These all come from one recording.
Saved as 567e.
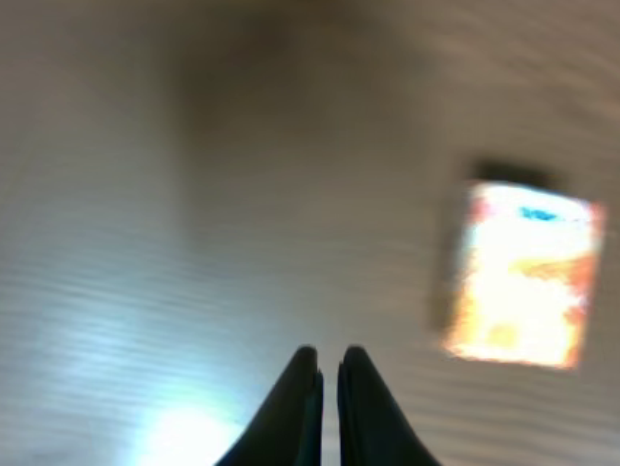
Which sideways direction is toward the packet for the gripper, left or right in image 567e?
Right

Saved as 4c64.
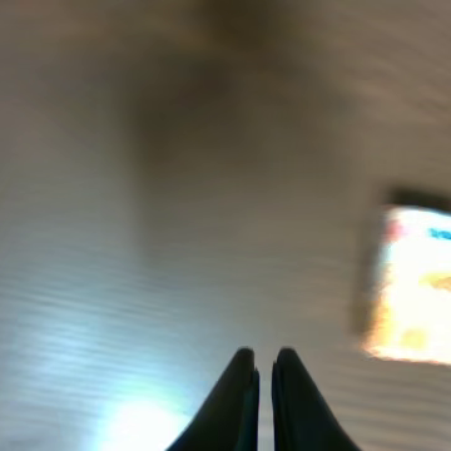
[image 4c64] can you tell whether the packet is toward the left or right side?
Right

